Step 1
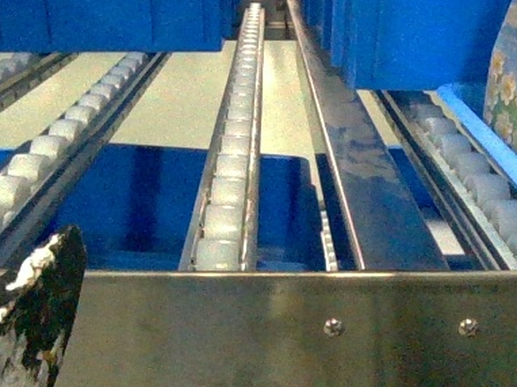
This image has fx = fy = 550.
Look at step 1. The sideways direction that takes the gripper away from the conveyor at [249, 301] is right.
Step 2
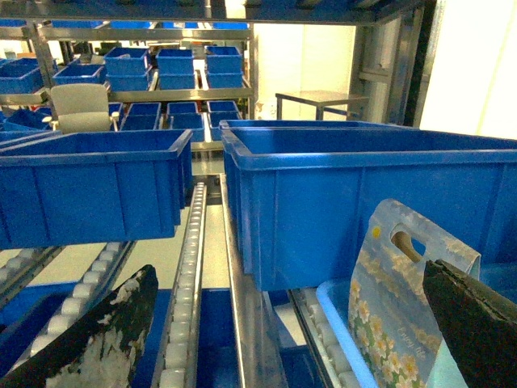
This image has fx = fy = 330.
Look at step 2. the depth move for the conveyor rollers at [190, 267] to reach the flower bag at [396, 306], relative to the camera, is closer
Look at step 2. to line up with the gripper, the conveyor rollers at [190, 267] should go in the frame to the right.
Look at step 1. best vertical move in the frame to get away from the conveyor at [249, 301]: up
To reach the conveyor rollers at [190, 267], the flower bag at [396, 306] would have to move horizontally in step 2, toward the left.
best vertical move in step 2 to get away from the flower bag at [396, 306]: up
